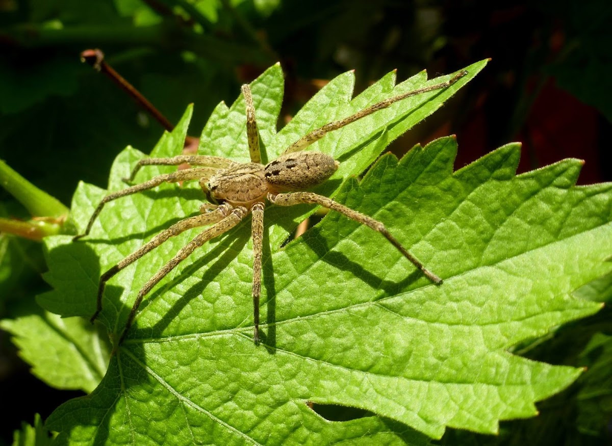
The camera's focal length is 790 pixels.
Q1. Which is the more distant of the point at (x=472, y=362) and the spider at (x=247, y=196)?
A1. the spider at (x=247, y=196)

Q2. what depth is the point at (x=384, y=335) at
Measure in inches.
A2. 3.0 in

Q3. Tell me how far into the scene the point at (x=152, y=225) sits, measured from the camera. Measure in inches.
A3. 3.6 in

Q4. Along the viewing direction, how far away is the point at (x=354, y=120) in inches?
A4. 3.4 in

Q5. What is the distance between the spider at (x=247, y=196) and the point at (x=354, y=120), measured point to point in inches?
A5. 0.7 in

